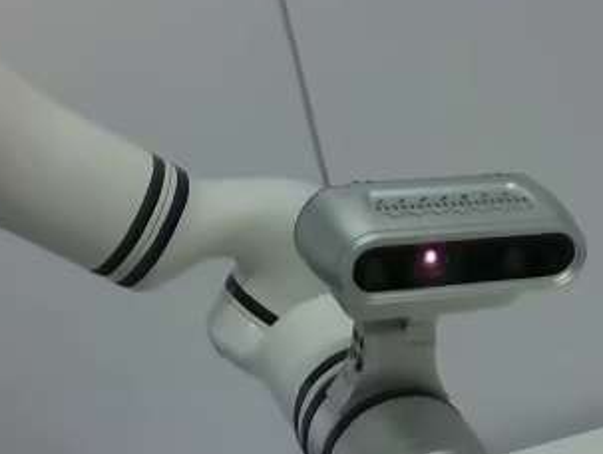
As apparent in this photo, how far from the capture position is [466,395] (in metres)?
0.896

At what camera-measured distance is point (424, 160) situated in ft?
2.853

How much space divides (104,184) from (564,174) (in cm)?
44.8

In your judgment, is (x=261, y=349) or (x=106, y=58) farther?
(x=106, y=58)

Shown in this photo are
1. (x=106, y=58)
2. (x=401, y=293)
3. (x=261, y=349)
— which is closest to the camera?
(x=401, y=293)

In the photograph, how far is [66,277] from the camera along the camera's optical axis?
0.844 m

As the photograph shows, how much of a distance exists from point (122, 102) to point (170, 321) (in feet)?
0.512

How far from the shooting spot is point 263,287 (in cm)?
59.0

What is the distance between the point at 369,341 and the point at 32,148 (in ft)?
0.545

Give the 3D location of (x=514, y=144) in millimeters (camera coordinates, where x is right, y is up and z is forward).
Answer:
(156, 61, 876)

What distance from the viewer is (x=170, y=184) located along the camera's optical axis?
553mm

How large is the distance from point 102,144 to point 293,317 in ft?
0.404

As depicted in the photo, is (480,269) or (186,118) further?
(186,118)

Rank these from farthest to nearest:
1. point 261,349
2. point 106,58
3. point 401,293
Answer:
point 106,58 → point 261,349 → point 401,293

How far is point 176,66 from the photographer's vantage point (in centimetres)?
84.0

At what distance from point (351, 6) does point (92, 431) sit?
350mm

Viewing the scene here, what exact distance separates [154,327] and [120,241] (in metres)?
0.320

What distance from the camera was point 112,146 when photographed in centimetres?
54.4

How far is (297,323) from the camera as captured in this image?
57.5 centimetres

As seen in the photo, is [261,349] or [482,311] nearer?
[261,349]

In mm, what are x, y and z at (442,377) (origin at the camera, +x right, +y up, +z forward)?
(106, -113, 893)

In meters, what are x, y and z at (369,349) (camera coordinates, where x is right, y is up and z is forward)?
(0.027, -0.048, 0.473)

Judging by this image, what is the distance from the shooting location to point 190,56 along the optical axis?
0.840 m
